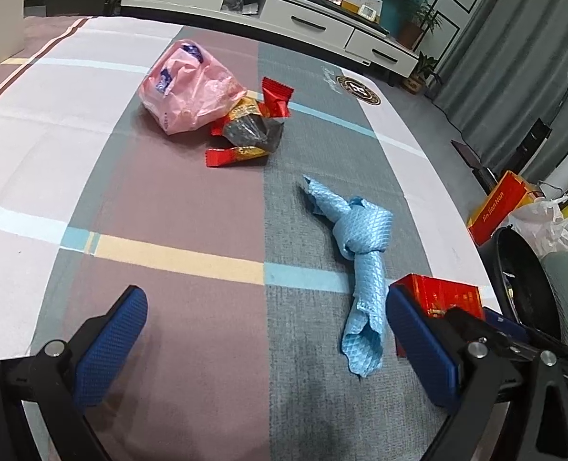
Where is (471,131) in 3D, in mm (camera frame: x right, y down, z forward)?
(1572, -775, 1968)

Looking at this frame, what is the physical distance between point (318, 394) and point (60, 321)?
14.1 cm

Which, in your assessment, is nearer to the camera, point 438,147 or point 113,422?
point 113,422

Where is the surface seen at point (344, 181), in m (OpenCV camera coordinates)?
(0.054, -0.043, 0.258)

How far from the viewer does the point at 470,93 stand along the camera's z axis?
191.6 cm

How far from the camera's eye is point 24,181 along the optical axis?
13.6 cm

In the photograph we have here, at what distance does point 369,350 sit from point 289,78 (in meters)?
0.332

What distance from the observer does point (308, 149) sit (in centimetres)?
26.7

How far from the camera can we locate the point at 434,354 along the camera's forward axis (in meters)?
0.074

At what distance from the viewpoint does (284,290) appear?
0.570 ft

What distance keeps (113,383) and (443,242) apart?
29.8cm

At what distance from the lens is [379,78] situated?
1940 millimetres

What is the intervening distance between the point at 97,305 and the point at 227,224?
0.095m

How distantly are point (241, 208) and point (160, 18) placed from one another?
175.9 centimetres

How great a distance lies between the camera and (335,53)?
166.4cm

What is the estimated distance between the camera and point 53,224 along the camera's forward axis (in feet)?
0.438

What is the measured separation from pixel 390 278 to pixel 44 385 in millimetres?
217

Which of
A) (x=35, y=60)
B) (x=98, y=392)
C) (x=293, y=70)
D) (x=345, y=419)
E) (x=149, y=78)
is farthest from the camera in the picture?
(x=293, y=70)

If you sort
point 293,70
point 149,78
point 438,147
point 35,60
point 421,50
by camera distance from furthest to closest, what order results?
point 421,50
point 438,147
point 293,70
point 35,60
point 149,78

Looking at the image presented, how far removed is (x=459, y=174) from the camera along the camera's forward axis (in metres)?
1.519

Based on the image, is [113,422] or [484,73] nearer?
[113,422]

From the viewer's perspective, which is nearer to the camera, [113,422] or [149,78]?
[113,422]

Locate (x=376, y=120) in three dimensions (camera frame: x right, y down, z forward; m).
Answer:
(0.131, -0.150, 0.374)
